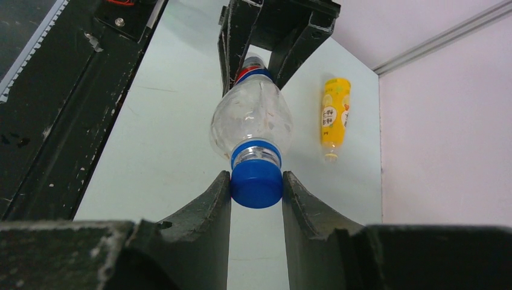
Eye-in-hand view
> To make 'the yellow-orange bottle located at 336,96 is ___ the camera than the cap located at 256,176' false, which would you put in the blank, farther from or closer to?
closer to
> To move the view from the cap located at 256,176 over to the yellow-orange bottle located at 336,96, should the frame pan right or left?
right
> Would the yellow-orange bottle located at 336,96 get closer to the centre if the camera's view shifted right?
yes
